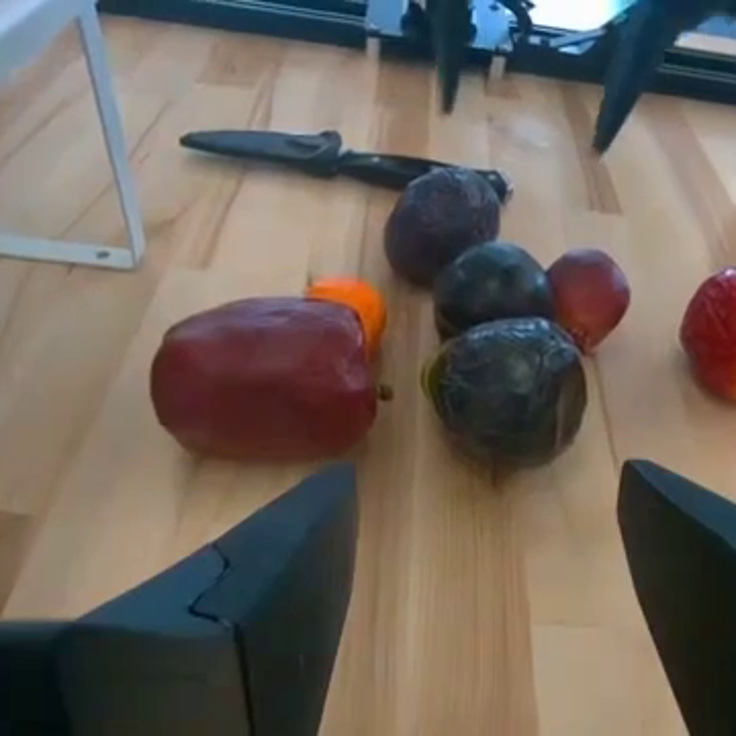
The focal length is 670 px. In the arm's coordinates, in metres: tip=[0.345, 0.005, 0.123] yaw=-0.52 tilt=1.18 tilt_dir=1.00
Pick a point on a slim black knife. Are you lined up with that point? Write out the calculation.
Slim black knife: pixel (315, 154)
Going straight down, the gripper lands: below the image
Offset right in the image ~ -0.076 m
Offset up in the image ~ 0.326 m
Image right, in the arm's axes = (cos(yaw), sin(yaw)) = (cos(-0.52), sin(-0.52)) = (0.868, -0.497)
Image up, in the arm's axes = (-sin(yaw), cos(yaw)) = (0.497, 0.868)
Move = offset right * image right + offset up * image up = -0.076 * (0.868, -0.497) + 0.326 * (0.497, 0.868) = (0.096, 0.321) m
New position = tip + move = (0.345, 0.005) + (0.096, 0.321) = (0.441, 0.326) m
Length of the move = sqrt(0.096**2 + 0.321**2) = 0.335 m
Lined up (within 0.02 m)? 0.335 >= 0.02, so no
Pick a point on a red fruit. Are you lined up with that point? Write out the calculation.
Red fruit: pixel (587, 279)
Going straight down, the gripper lands: below the image
Offset right in the image ~ 0.071 m
Offset up in the image ~ 0.195 m
Image right, in the arm's axes = (cos(yaw), sin(yaw)) = (cos(-0.52), sin(-0.52)) = (0.868, -0.497)
Image up, in the arm's axes = (-sin(yaw), cos(yaw)) = (0.497, 0.868)
Move = offset right * image right + offset up * image up = 0.071 * (0.868, -0.497) + 0.195 * (0.497, 0.868) = (0.159, 0.134) m
New position = tip + move = (0.345, 0.005) + (0.159, 0.134) = (0.504, 0.139) m
Length of the move = sqrt(0.159**2 + 0.134**2) = 0.208 m
Lined up (within 0.02 m)? 0.208 >= 0.02, so no
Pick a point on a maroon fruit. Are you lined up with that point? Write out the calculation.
Maroon fruit: pixel (260, 371)
Going straight down, the gripper lands: below the image
Offset right in the image ~ -0.065 m
Offset up in the image ~ 0.105 m
Image right, in the arm's axes = (cos(yaw), sin(yaw)) = (cos(-0.52), sin(-0.52)) = (0.868, -0.497)
Image up, in the arm's axes = (-sin(yaw), cos(yaw)) = (0.497, 0.868)
Move = offset right * image right + offset up * image up = -0.065 * (0.868, -0.497) + 0.105 * (0.497, 0.868) = (-0.004, 0.123) m
New position = tip + move = (0.345, 0.005) + (-0.004, 0.123) = (0.341, 0.128) m
Length of the move = sqrt((-0.004)**2 + 0.123**2) = 0.123 m
Lined up (within 0.02 m)? 0.123 >= 0.02, so no
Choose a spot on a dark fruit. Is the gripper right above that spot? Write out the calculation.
Dark fruit: pixel (442, 221)
Going straight down, the gripper lands: below the image
Offset right in the image ~ 0.000 m
Offset up in the image ~ 0.223 m
Image right, in the arm's axes = (cos(yaw), sin(yaw)) = (cos(-0.52), sin(-0.52)) = (0.868, -0.497)
Image up, in the arm's axes = (-sin(yaw), cos(yaw)) = (0.497, 0.868)
Move = offset right * image right + offset up * image up = 0.000 * (0.868, -0.497) + 0.223 * (0.497, 0.868) = (0.111, 0.194) m
New position = tip + move = (0.345, 0.005) + (0.111, 0.194) = (0.456, 0.199) m
Length of the move = sqrt(0.111**2 + 0.194**2) = 0.224 m
Lined up (within 0.02 m)? 0.224 >= 0.02, so no
